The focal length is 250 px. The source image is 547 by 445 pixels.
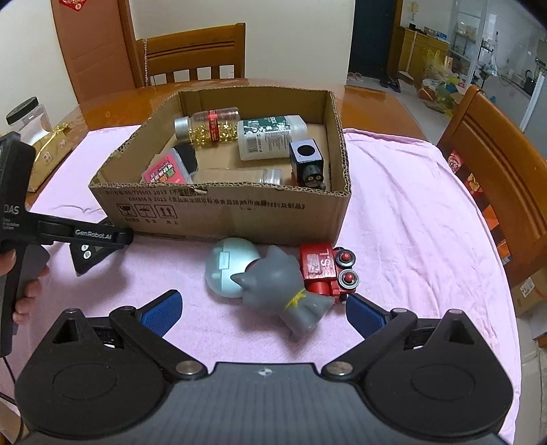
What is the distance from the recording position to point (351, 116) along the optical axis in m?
0.442

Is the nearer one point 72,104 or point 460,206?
point 460,206

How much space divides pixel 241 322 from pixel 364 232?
0.164m

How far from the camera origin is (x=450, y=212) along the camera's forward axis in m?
0.284

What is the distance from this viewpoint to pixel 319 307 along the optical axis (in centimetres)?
17.9

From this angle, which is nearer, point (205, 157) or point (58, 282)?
point (58, 282)

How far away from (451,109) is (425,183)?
3251 mm

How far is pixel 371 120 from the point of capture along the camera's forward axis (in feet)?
1.431

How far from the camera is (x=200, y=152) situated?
0.342 metres

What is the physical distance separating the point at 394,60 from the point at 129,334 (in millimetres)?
4103

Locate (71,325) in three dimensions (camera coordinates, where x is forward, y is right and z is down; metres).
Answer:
(0.069, -0.071, 0.033)

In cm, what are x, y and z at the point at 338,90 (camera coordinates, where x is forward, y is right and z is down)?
(52.9, 17.6, -35.3)

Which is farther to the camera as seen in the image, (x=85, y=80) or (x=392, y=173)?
(x=85, y=80)

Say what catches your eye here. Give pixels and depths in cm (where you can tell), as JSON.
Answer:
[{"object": "red toy train", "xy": [327, 270], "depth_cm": 21.3}, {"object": "cardboard box", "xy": [219, 209], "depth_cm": 22.0}, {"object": "pale blue round case", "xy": [227, 265], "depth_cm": 22.3}, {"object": "clear jar", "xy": [29, 120]}]

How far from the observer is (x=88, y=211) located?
29.6 cm

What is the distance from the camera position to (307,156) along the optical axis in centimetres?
24.1

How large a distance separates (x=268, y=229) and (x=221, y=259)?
0.170 feet

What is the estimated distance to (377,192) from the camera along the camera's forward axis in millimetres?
305
